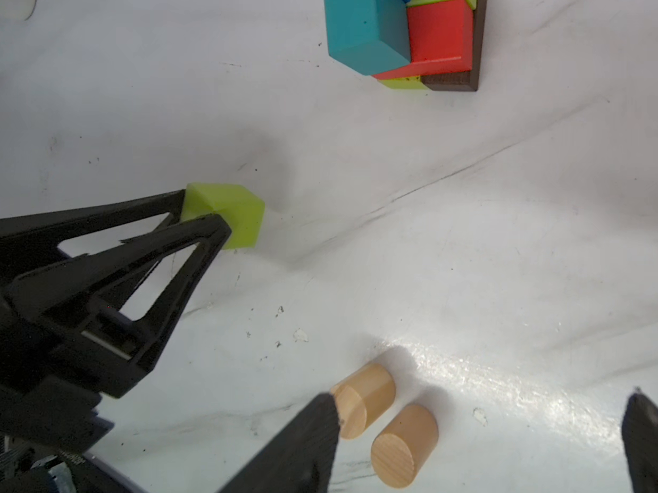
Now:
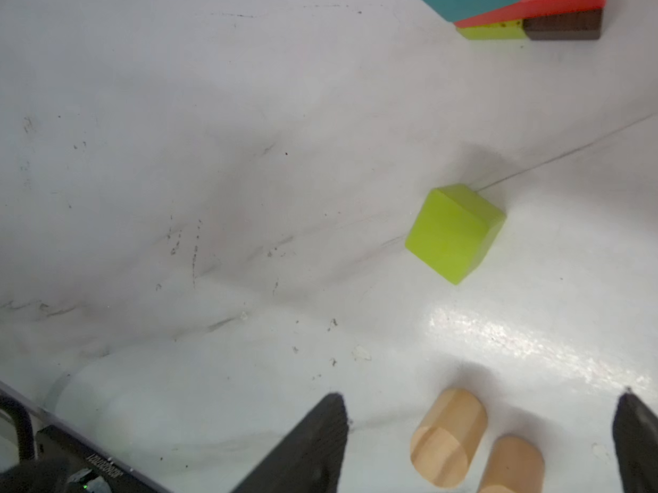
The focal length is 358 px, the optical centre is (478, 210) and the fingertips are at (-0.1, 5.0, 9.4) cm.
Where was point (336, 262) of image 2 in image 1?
[287, 258]
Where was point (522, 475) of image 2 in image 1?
[410, 429]
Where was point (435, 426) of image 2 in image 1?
[344, 385]
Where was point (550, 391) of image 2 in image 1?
[443, 363]
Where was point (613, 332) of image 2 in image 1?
[488, 312]
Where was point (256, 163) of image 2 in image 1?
[233, 176]
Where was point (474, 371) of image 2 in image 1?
[387, 348]
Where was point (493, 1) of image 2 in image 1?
[389, 63]
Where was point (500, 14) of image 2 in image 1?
[398, 72]
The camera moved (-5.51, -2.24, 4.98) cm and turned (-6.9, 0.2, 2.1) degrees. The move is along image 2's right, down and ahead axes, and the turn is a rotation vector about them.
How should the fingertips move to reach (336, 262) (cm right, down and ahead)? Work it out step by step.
Same point in image 1: (287, 258)
Lens distortion: small
With the camera's turn undone = (287, 258) rotated by (6.9, -0.2, -2.1) degrees = (288, 222)
Disparity in x = 288 - 336 = -48 px
Pixels from centre = 288 - 478 = -190 px
Depth = (focal length × move right - pixels from centre × move ahead) / disparity = (358 × (-5.51) - (-190) × 4.98) / (-48) = (-1972.58 - (-946.2)) / (-48) = -1026.38 / (-48) = 21.4 cm
Right of the camera ≈ -8.5 cm
Down from the camera ≈ 2.9 cm
Offset = (right, down, depth) - fingertips = (-8.5, 2.9, 21.4) - (-0.1, 5.0, 9.4) = (-8.4, -2.1, 12.0) cm
Would the fingertips close on that exact spot? no
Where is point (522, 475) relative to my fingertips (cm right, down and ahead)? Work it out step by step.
Same point in image 1: (410, 429)
Lens distortion: small
With the camera's turn undone = (410, 429) rotated by (6.9, -0.2, -2.1) degrees = (420, 376)
Disparity in x = 420 - 522 = -102 px
Pixels from centre = 420 - 478 = -58 px
Depth = (focal length × move right - pixels from centre × move ahead) / disparity = (358 × (-5.51) - (-58) × 4.98) / (-102) = (-1972.58 - (-288.84)) / (-102) = -1683.74 / (-102) = 16.5 cm
Right of the camera ≈ 2.0 cm
Down from the camera ≈ 11.5 cm
Offset = (right, down, depth) - fingertips = (2.0, 11.5, 16.5) - (-0.1, 5.0, 9.4) = (2.1, 6.5, 7.1) cm
Would the fingertips close on that exact spot? no
